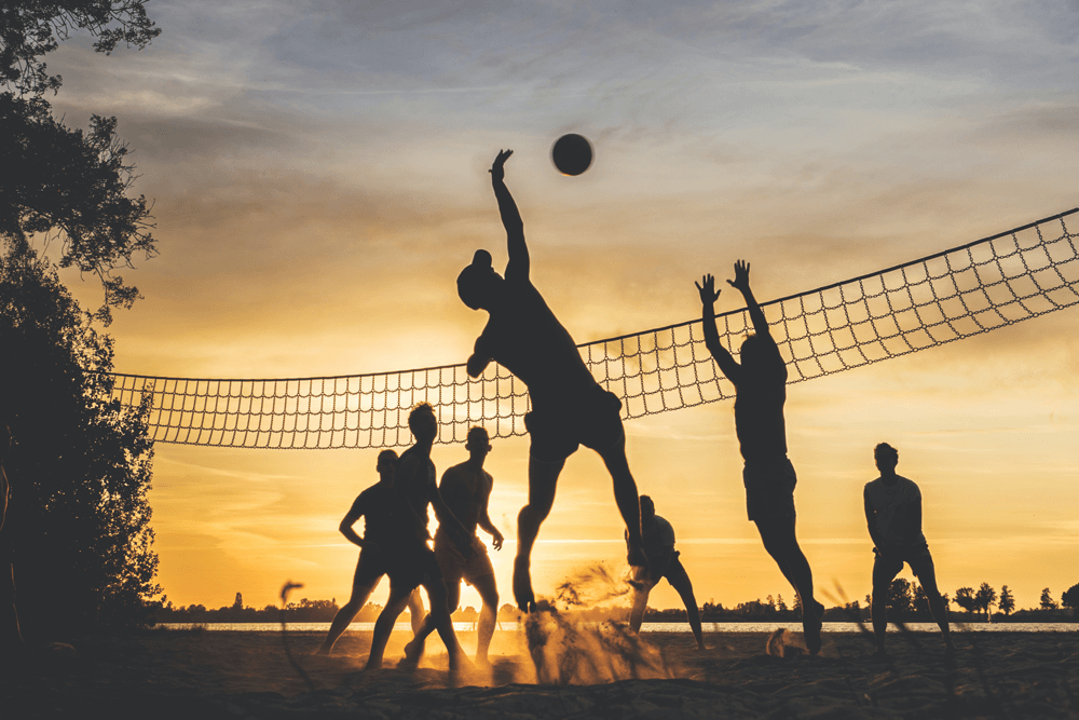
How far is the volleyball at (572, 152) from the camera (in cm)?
548.0
